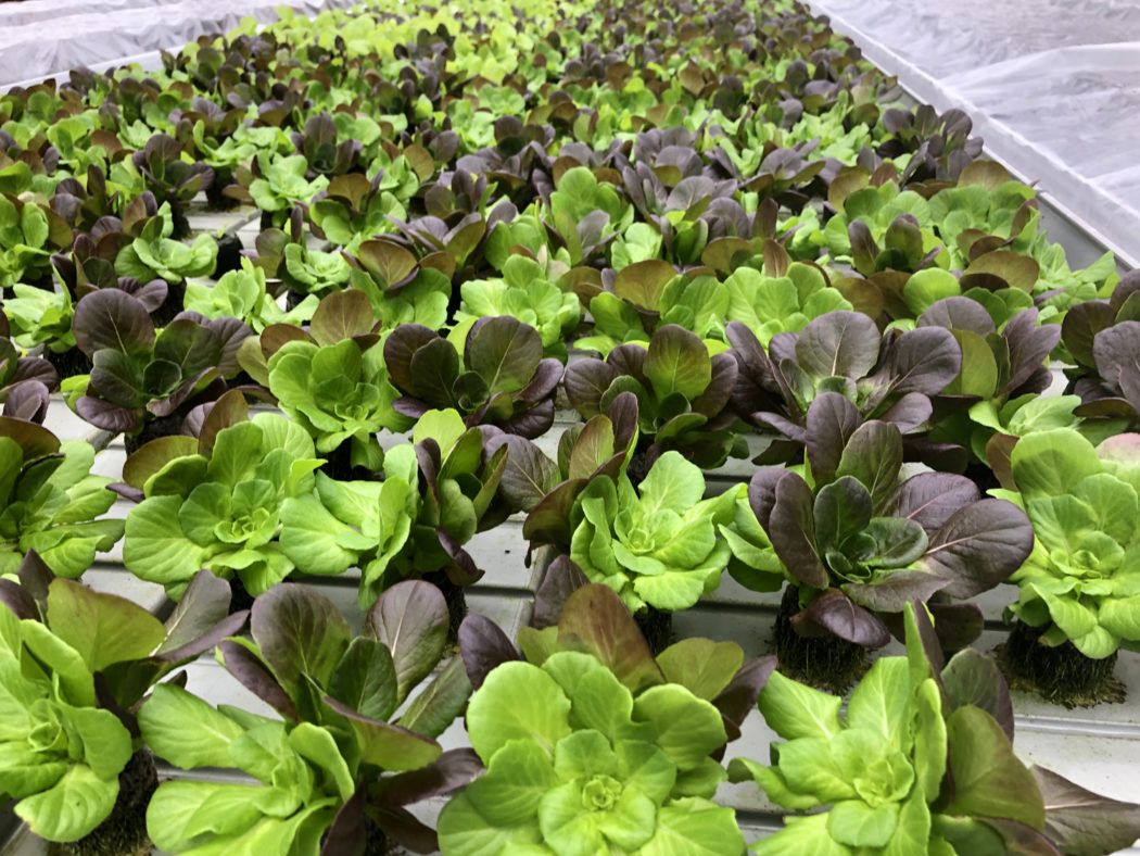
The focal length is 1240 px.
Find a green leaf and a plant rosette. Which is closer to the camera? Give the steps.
Green leaf: pixel (989, 771), depth ≈ 62.0 cm
Plant rosette: pixel (875, 537), depth ≈ 82.2 cm
Comparison: 62.0 < 82.2
Answer: green leaf
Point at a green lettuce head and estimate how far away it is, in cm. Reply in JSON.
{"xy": [403, 511], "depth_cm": 83.4}
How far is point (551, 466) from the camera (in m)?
0.90
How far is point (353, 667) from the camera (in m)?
0.72
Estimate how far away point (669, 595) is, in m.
0.81
